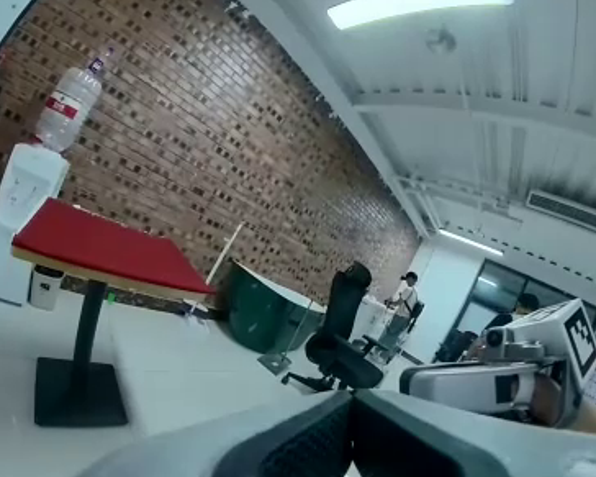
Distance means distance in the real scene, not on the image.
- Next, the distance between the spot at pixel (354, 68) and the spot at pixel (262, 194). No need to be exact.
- 167 cm
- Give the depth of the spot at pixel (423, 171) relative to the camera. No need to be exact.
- 346 cm
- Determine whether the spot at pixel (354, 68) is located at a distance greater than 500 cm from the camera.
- no
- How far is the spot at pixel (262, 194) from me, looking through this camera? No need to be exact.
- 238 cm
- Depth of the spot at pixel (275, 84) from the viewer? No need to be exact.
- 210 cm
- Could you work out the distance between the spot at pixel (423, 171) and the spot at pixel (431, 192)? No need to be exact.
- 38 cm
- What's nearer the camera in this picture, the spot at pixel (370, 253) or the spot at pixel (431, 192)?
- the spot at pixel (431, 192)
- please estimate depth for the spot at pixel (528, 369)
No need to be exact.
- 11 cm
